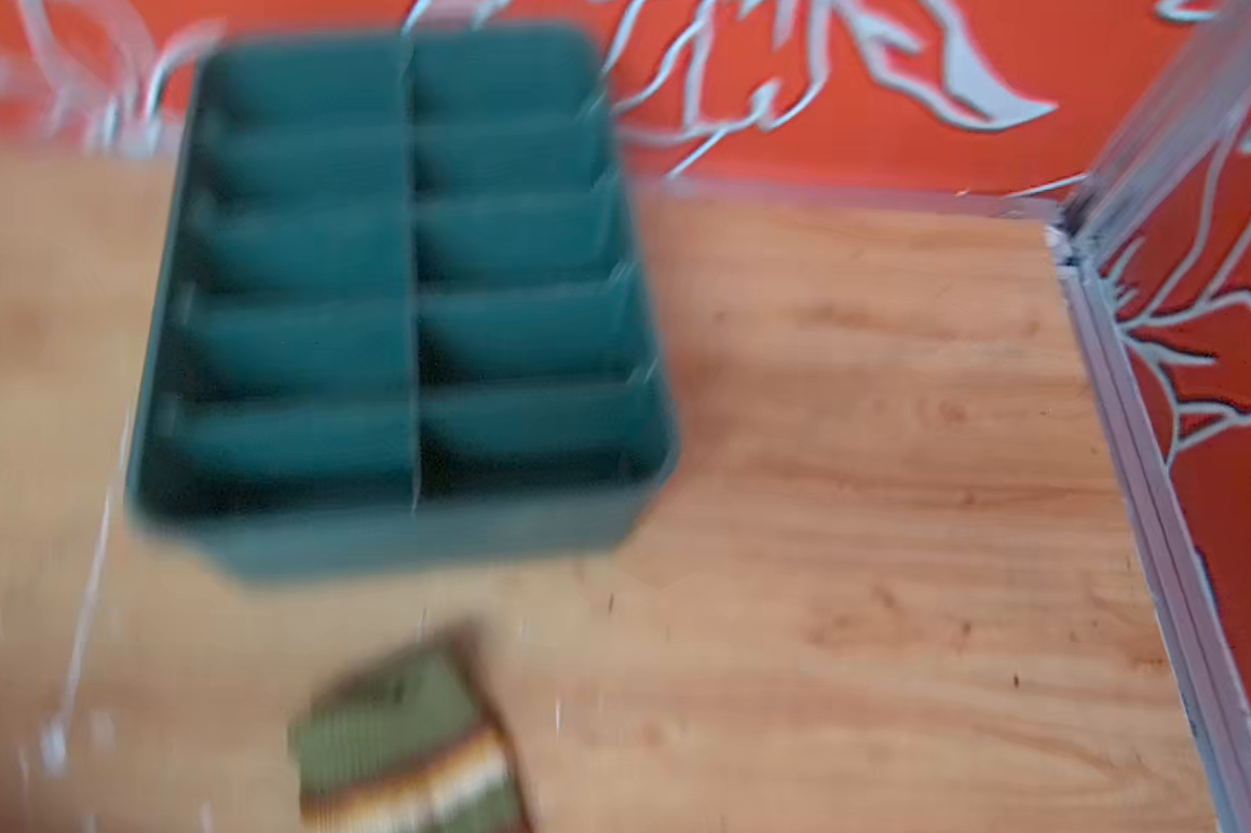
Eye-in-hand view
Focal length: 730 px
In standard image coordinates, is the x value of the olive cuff at 393,717 greater than half the image width?
A) yes
B) no
Answer: B
Moving the tray at 427,532 away from the photo's centre by pulling: which side is the puller on, right or left?
A) left
B) right
Answer: A
To tow the olive cuff at 393,717 toward the nearer side edge of the picture, do you pull it left?
A) yes
B) no
Answer: A
Which half of the photo would a careless crop have to discard to lose the part of the tray at 427,532, right or left?
A) left
B) right
Answer: A
